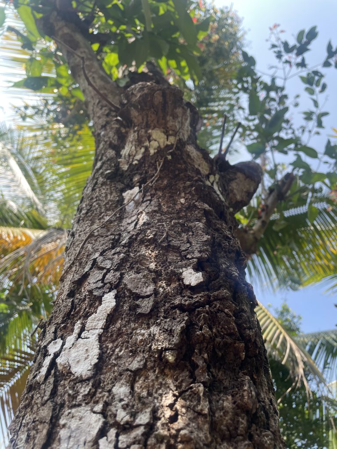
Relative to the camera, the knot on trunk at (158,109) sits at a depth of 128 cm.
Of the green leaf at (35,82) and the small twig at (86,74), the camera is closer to the small twig.
